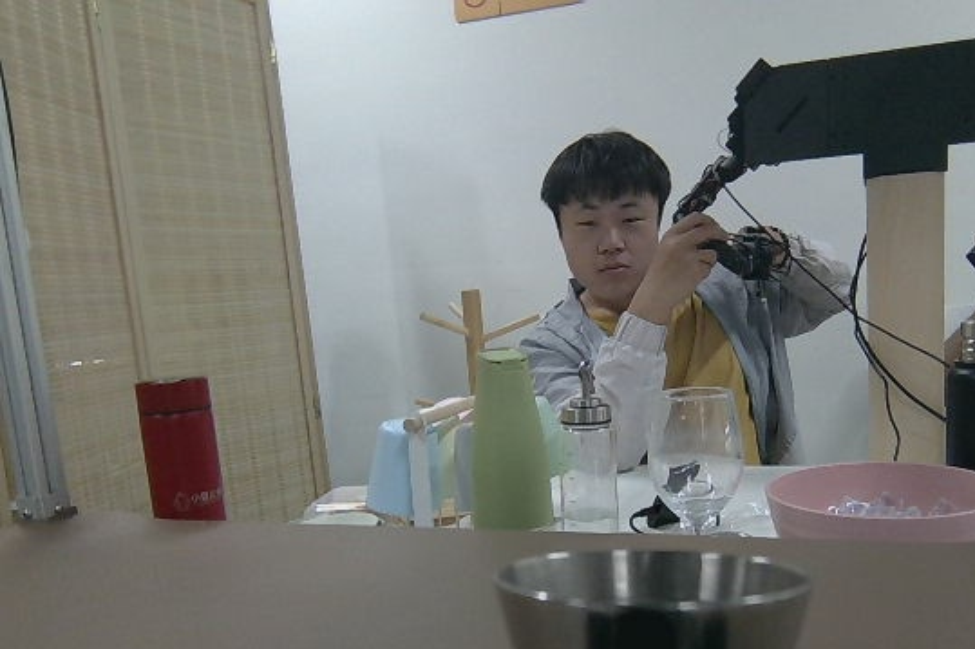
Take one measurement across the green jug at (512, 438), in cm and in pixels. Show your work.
Physical span ~ 5.8 cm
Opposite edges: (475, 440), (543, 438)
Span in the image = sqrt((543 - 475)**2 + (440 - 438)**2) = 68 px
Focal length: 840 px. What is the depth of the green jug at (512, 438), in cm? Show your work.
Distance from the camera = focal length * physical span / span in the image = 840 * 5.8 / 68 = 71.6 cm
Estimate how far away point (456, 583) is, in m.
0.54
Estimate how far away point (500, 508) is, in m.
0.71
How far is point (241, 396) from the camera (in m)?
1.82
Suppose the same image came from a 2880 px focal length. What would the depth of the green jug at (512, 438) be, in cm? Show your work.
Distance from the camera = focal length * physical span / span in the image = 2880 * 5.8 / 68 = 245.6 cm
